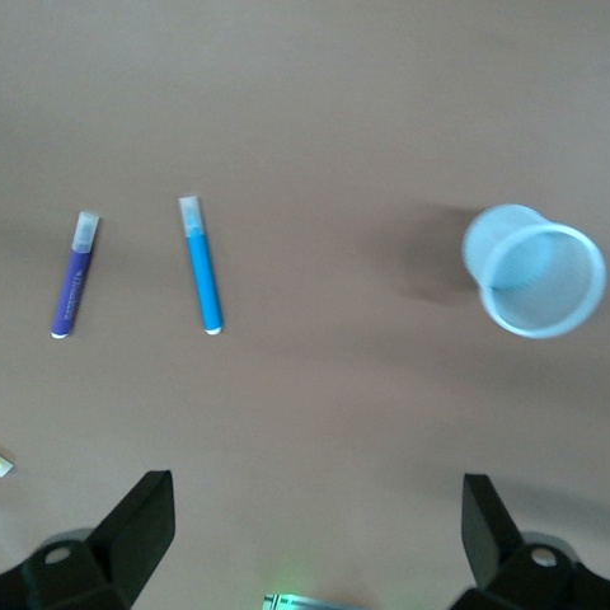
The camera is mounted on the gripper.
Query: What direction, left or right, puts the gripper in line with the dark purple marker at x=87, y=225?
[a] left [b] right
Result: [a]
Query: What direction, left or right, puts the gripper in line with the pale blue cup at x=538, y=270?
[a] left [b] right
Result: [b]
Query: What direction, left or right, puts the gripper in line with the blue marker at x=191, y=212?
[a] right [b] left
Result: [b]
